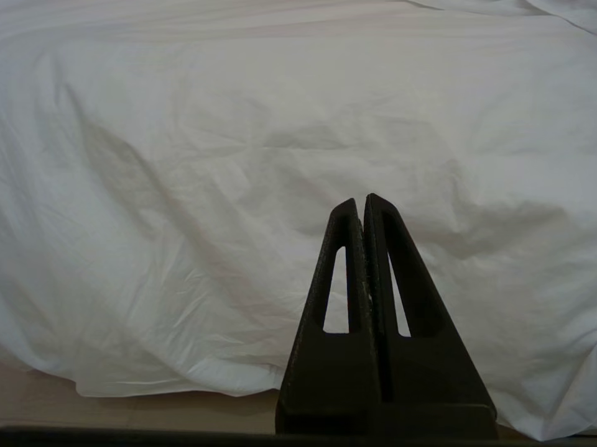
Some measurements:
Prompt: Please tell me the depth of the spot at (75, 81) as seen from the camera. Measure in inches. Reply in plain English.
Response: Estimated at 18.9 inches.

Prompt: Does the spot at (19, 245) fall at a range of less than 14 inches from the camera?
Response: No

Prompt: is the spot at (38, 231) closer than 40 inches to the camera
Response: Yes

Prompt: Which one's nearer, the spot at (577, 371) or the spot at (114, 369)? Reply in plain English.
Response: The spot at (577, 371) is in front.

